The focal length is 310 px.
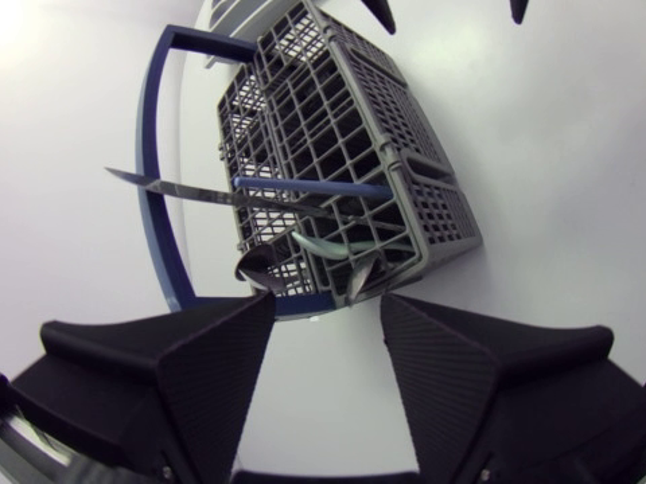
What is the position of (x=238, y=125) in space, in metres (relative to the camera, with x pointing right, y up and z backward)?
(-0.074, 0.101, -0.245)

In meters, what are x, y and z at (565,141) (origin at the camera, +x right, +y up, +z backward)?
(0.182, 0.071, -0.166)

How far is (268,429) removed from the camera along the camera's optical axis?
45.7 centimetres

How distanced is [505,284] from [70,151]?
80.1cm

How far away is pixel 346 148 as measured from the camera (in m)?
0.164

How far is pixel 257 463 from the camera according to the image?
0.501 m

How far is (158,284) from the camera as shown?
593mm

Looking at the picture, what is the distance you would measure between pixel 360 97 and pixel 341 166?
42mm

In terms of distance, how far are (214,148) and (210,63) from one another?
0.535 ft

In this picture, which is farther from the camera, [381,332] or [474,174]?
[381,332]

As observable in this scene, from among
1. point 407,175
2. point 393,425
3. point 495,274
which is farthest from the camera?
point 393,425

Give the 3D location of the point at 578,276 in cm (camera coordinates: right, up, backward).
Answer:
(18.8, -3.0, -16.7)

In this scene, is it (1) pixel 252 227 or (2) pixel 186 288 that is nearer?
(2) pixel 186 288

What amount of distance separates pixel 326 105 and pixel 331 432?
1.256 feet

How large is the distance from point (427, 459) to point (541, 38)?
28.9 cm

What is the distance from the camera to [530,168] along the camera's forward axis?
18.9 cm

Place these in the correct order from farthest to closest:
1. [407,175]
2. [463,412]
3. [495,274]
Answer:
[495,274] > [407,175] > [463,412]

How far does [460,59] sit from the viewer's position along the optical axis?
0.217 meters

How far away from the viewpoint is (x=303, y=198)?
7.36 inches

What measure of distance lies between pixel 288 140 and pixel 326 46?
70mm

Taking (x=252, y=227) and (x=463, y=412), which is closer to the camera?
(x=463, y=412)

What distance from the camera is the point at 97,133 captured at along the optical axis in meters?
0.545

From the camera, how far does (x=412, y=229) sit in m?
0.139
